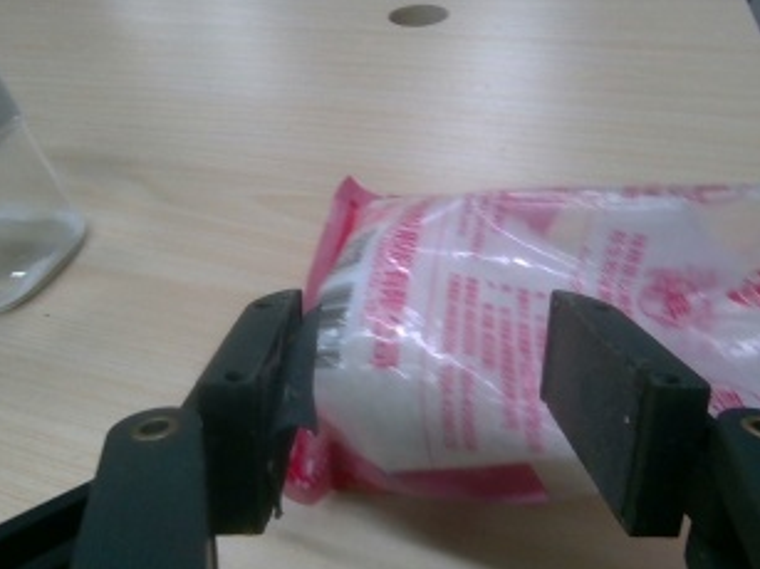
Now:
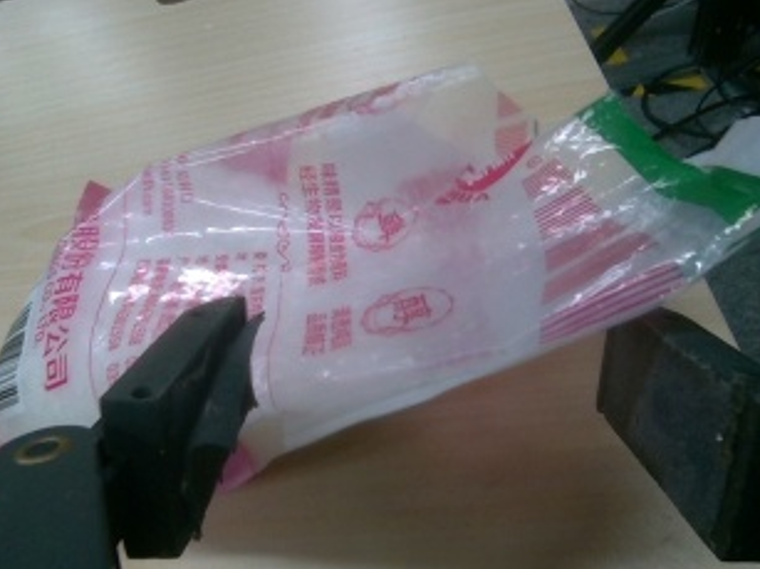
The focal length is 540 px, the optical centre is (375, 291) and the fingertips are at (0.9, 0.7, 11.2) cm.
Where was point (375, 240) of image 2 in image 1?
[659, 314]
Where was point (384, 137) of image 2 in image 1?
[699, 225]
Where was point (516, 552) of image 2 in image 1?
out of view
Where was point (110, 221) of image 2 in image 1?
[428, 231]
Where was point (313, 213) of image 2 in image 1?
[606, 273]
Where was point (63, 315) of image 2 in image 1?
[392, 306]
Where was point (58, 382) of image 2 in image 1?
[386, 363]
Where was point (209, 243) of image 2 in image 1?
[510, 274]
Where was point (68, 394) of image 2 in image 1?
[393, 377]
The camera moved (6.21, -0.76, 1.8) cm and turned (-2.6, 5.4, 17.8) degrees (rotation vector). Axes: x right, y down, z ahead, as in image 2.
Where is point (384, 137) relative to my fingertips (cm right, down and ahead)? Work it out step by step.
Same point in image 1: (699, 225)
Lens distortion: small
With the camera's turn undone = (699, 225) rotated by (2.6, -5.4, -17.8) degrees = (600, 119)
Disparity in x = 600 - 384 = 216 px
Pixels from centre = 600 - 375 = 225 px
Depth = (focal length × move right - pixels from centre × move ahead) / disparity = (540 × 6.21 - 225 × 1.8) / 216 = (3353.4 - 405) / 216 = 2948.4 / 216 = 13.7 cm
Right of the camera = (x - centre x) × depth / focal length = (384 - 375) × 13.7 / 540 = 0.2 cm
Down from the camera = (y - centre y) × depth / focal length = (137 - 291) × 13.7 / 540 = -3.9 cm
Offset = (right, down, depth) - fingertips = (0.2, -3.9, 13.7) - (0.9, 0.7, 11.2) = (-0.7, -4.6, 2.5) cm
Is that point where the fingertips would close? no
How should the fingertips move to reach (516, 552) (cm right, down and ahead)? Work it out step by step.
Same point in image 1: out of view, so can't triangulate
Depth by eye ≈ 12.9 cm
Right of the camera = (x - centre x) × depth / focal length = (516 - 375) × 12.9 / 540 = 3.4 cm
Down from the camera = (y - centre y) × depth / focal length = (552 - 291) × 12.9 / 540 = 6.2 cm
Offset = (right, down, depth) - fingertips = (3.4, 6.2, 12.9) - (0.9, 0.7, 11.2) = (2.5, 5.5, 1.7) cm
Is that point where the fingertips would close? no
